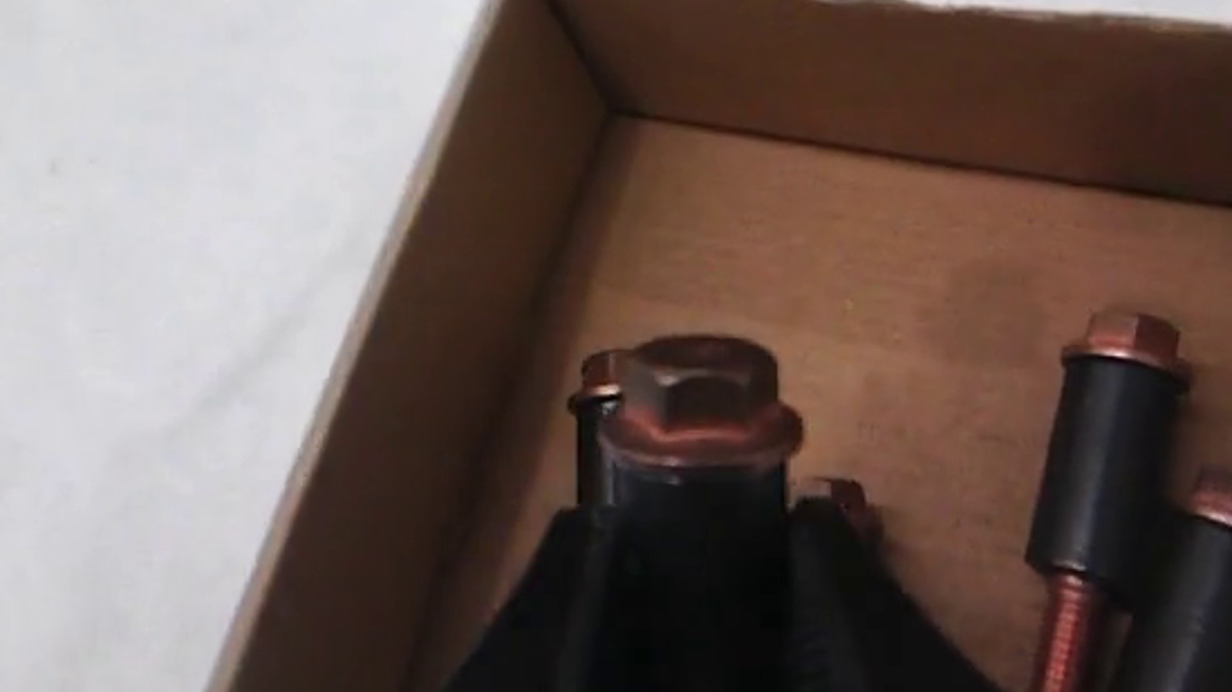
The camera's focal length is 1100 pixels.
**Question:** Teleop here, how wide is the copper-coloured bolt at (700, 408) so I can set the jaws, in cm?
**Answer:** 1.5 cm.

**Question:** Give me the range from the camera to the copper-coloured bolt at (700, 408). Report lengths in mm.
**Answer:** 102 mm.

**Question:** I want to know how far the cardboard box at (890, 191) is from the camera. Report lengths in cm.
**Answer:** 22.8 cm.

